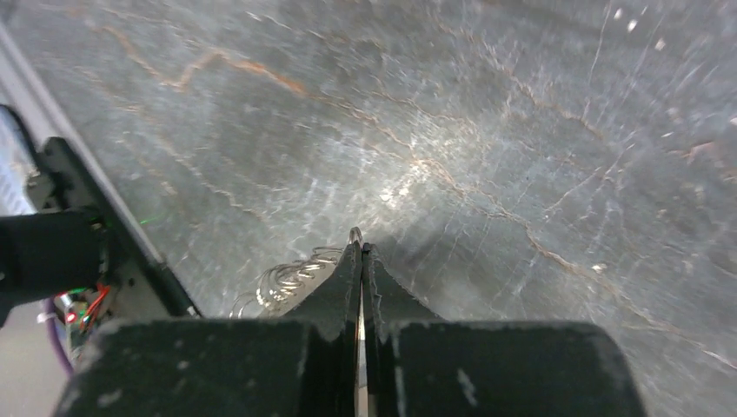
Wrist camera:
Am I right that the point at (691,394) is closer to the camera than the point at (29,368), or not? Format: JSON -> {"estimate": true}
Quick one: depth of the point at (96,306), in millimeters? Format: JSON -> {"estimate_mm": 289}
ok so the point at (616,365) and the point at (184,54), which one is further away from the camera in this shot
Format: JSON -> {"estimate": "point at (184,54)"}
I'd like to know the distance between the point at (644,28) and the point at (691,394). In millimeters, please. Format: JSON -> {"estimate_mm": 153}
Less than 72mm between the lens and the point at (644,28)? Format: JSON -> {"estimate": false}
